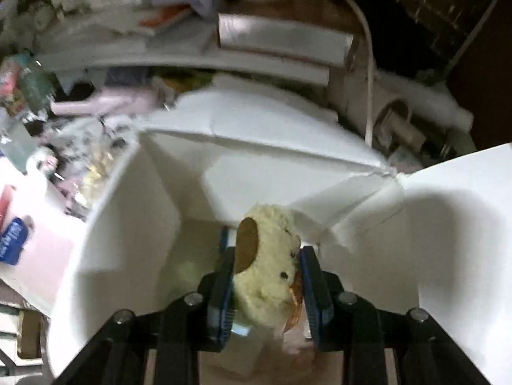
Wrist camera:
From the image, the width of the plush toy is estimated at 3 cm.
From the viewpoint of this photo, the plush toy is 11 cm away.
